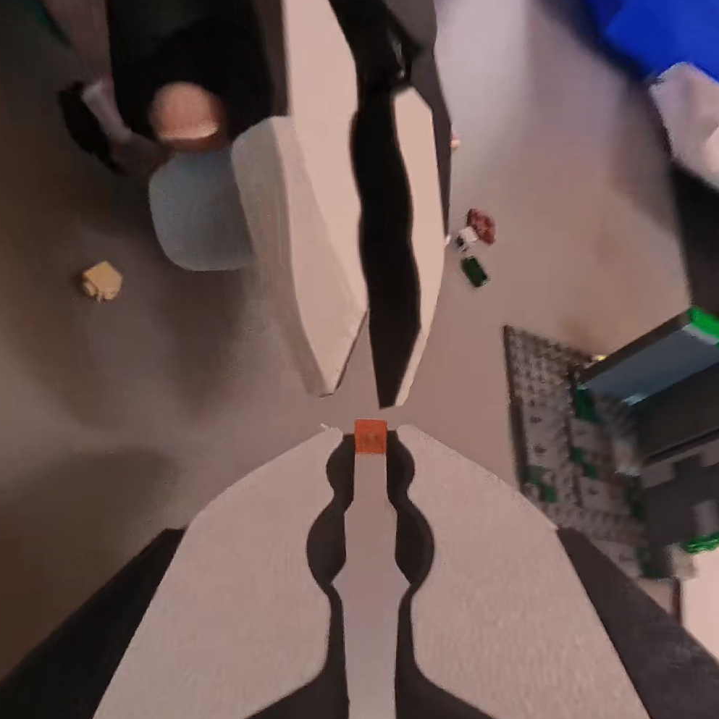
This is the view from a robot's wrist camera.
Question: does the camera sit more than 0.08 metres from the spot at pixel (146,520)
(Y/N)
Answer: Y

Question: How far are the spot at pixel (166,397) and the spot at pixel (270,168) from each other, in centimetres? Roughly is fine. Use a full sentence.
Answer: The real-world distance between the spot at pixel (166,397) and the spot at pixel (270,168) is approximately 11 centimetres.

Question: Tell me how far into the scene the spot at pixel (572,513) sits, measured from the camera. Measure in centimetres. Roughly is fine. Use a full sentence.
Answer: Measured from the camera, the spot at pixel (572,513) is 27 centimetres away.

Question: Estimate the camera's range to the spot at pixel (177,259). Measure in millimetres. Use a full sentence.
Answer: The camera is separated from the spot at pixel (177,259) by 158 millimetres.

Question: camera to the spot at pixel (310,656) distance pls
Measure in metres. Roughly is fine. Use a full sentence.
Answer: In camera coordinates, the spot at pixel (310,656) has a depth of 0.07 metres.

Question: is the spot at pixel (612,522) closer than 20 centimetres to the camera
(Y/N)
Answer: N

